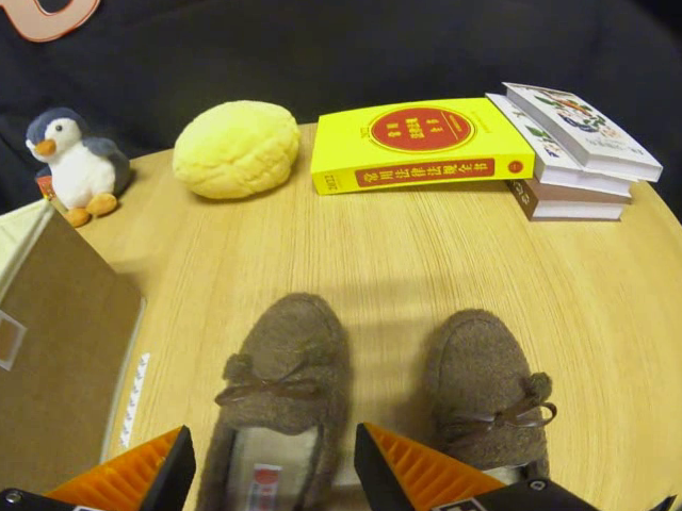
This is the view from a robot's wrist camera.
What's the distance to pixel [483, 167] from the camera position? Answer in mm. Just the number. 365
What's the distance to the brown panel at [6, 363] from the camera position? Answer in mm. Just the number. 139
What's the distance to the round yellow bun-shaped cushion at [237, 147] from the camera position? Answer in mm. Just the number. 366
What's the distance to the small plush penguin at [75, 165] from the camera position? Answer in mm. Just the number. 406
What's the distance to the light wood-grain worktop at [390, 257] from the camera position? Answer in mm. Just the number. 346
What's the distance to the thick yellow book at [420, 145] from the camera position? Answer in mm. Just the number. 389
